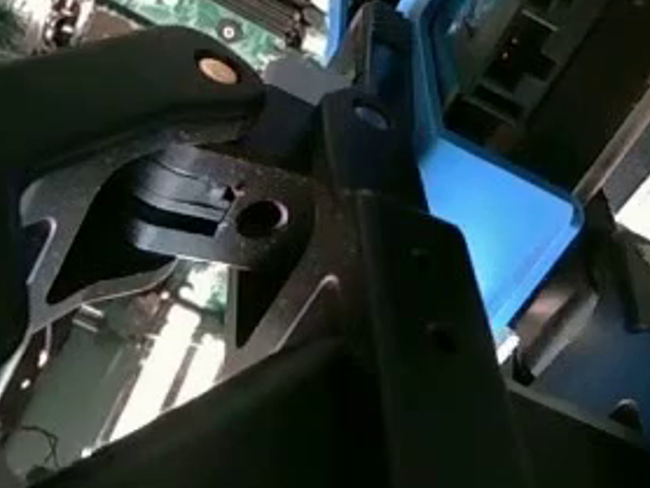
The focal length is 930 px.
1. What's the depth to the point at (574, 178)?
The estimated depth of the point at (574, 178) from the camera is 137 mm.
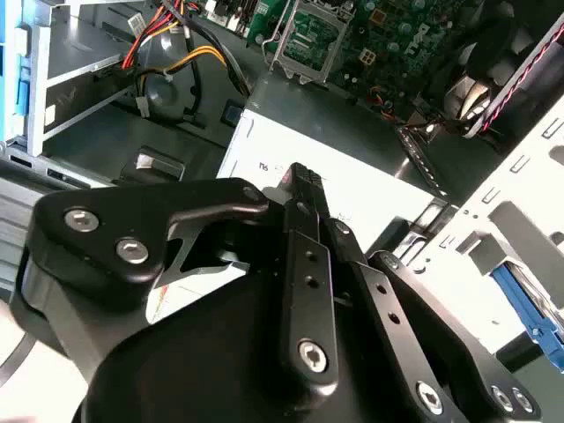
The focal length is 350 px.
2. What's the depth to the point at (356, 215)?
The estimated depth of the point at (356, 215) from the camera is 228 mm.
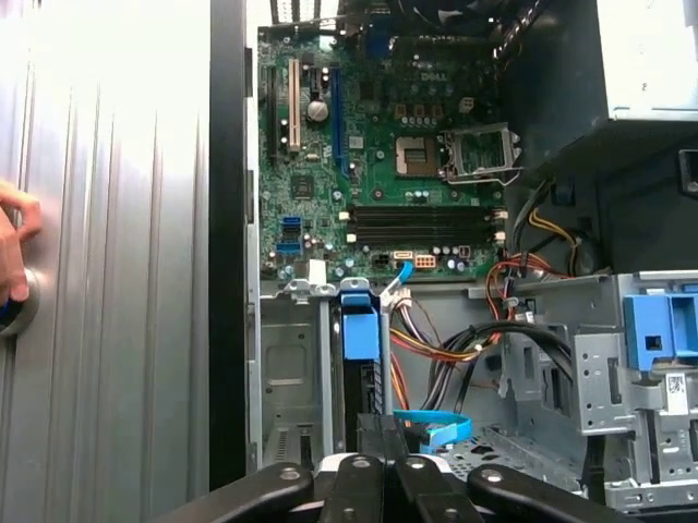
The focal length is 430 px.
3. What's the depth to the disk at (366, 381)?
The estimated depth of the disk at (366, 381) from the camera is 259 mm.
